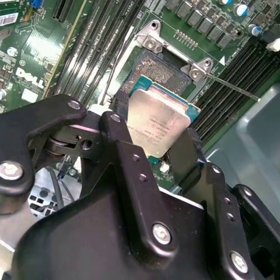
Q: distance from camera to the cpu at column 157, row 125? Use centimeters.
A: Approximately 14.9 cm.
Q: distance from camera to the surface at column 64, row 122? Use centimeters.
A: Approximately 9.3 cm.
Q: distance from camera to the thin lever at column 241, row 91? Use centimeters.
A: Approximately 21.3 cm.
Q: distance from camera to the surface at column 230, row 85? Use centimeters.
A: Approximately 18.5 cm.
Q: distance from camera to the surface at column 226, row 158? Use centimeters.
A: Approximately 22.4 cm.
